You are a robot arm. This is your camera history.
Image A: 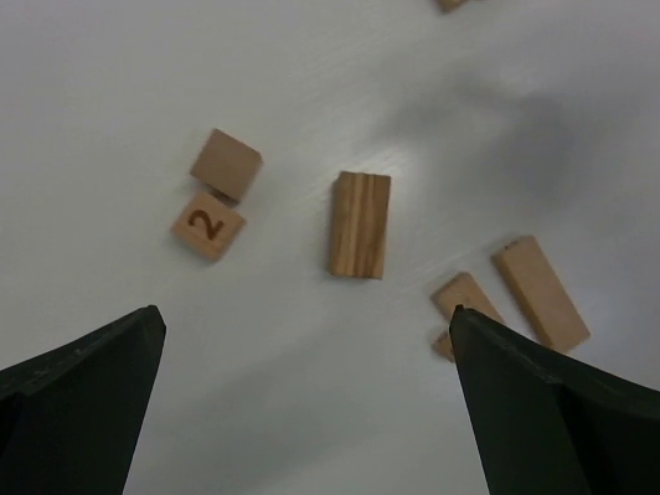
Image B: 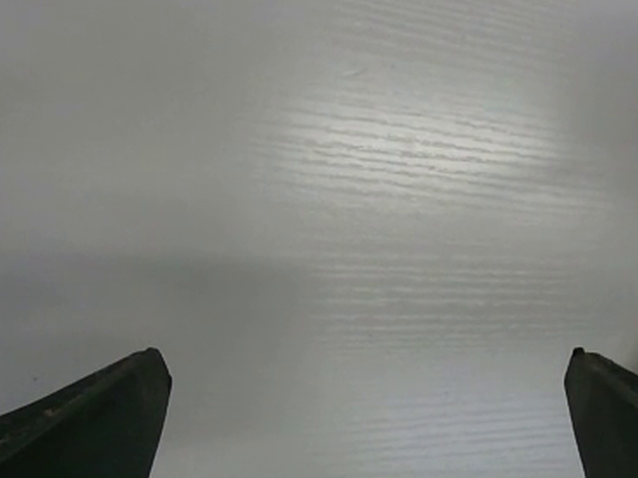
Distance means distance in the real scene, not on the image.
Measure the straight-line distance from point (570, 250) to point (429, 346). About 0.076 metres
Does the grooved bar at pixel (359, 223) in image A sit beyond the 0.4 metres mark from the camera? No
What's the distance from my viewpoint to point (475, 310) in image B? About 0.281 metres
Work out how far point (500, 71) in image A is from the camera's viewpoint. About 0.313 metres
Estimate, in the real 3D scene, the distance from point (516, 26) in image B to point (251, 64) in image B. About 0.107 metres
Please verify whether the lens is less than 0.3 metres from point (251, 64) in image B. Yes
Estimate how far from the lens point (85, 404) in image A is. About 0.100 metres
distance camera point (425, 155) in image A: About 0.309 metres
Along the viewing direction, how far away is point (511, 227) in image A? About 0.313 metres
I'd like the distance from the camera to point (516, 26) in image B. About 0.269 metres
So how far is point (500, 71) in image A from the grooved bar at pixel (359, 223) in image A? About 0.141 metres
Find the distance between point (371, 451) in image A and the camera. About 0.307 metres
